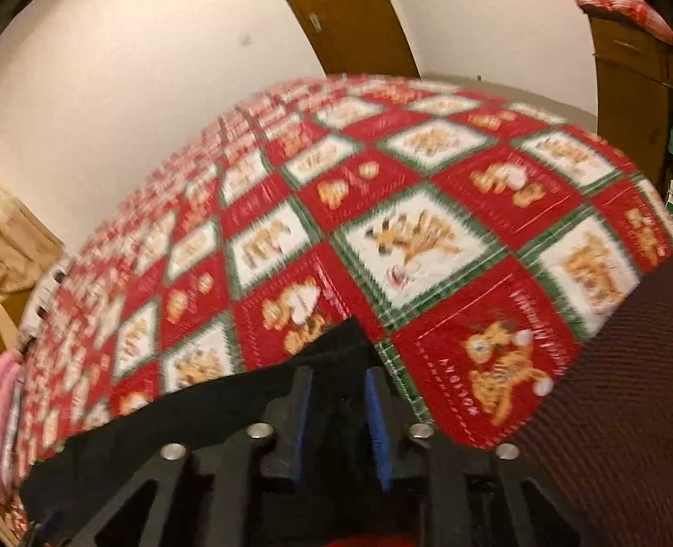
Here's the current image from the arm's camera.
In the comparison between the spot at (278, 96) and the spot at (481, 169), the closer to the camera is the spot at (481, 169).
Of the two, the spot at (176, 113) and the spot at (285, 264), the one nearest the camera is the spot at (285, 264).
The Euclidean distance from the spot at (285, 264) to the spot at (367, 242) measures 0.072 metres.
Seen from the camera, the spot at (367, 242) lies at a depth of 0.214 metres.
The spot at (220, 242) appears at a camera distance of 0.316 metres.
